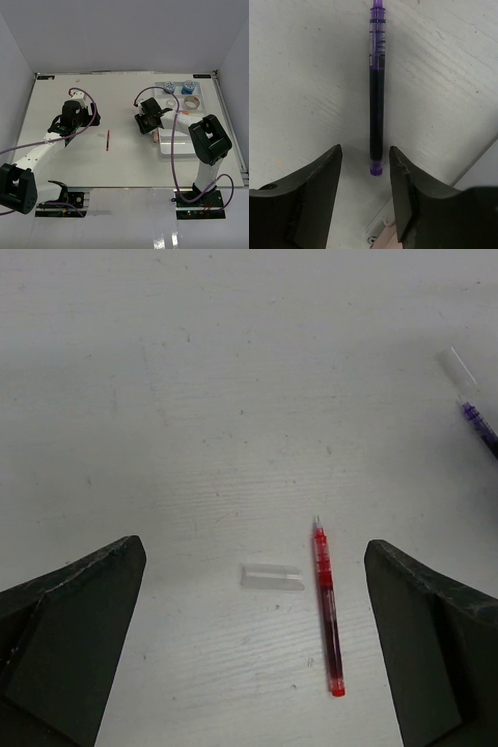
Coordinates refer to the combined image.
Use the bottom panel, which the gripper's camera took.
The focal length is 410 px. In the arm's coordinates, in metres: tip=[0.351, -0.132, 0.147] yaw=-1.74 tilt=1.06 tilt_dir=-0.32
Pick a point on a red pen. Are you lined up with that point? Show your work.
Red pen: at (328, 607)
Spot straight below the gripper: (211, 556)
Gap right in the image ≈ 0.081 m
Gap up in the image ≈ -0.035 m
Image right, in the arm's axes = (cos(yaw), sin(yaw)) = (cos(-1.74), sin(-1.74)) = (-0.168, -0.986)
Image up, in the arm's axes = (-sin(yaw), cos(yaw)) = (0.986, -0.168)
Move = gap right * image right + gap up * image up = 0.081 * (-0.168, -0.986) + (-0.035) * (0.986, -0.168) = (-0.048, -0.074) m
New position = tip + move = (0.351, -0.132) + (-0.048, -0.074) = (0.303, -0.206) m
Distance to move = sqrt((-0.048)^2 + (-0.074)^2) = 0.088 m
Lined up (within 0.02 m)? 0.088 >= 0.02, so no
